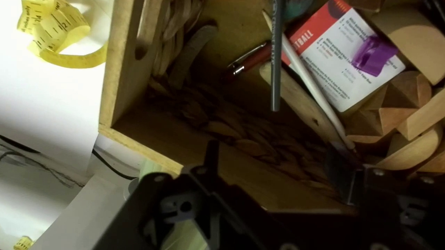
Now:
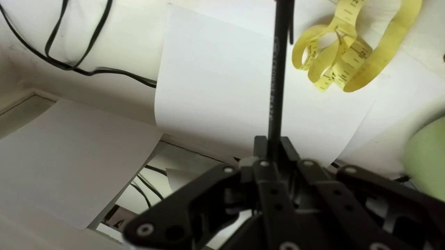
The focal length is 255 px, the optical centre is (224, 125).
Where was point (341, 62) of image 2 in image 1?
[39, 28]
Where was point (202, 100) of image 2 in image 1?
out of view
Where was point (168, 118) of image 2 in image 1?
out of view
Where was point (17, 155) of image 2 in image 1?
out of view
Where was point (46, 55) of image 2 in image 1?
out of view
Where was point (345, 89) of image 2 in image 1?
[44, 59]
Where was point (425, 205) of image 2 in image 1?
on the gripper
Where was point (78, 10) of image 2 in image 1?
out of view
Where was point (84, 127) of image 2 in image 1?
out of view
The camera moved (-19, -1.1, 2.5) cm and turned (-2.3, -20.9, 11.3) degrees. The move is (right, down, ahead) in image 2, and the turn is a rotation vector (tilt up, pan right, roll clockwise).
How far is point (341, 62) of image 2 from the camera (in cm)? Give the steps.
Match in image 1: (39, 28)
Lens distortion: small
With the camera's turn undone = (39, 28) rotated by (2.3, 20.9, -11.3) degrees = (141, 58)
Parallax in x = 141 - 341 = -200 px
Pixels from centre = 141 - 224 = -83 px
Depth = (focal length · move right - pixels from centre · move ahead) / parallax = (255 · (-19) - (-83) · 2.5) / (-200) = (-4845 - (-207.5)) / (-200) = -4637.5 / (-200) = 23.2 cm
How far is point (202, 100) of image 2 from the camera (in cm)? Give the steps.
Match in image 1: out of view, so can't triangulate
Depth ≈ 38.7 cm
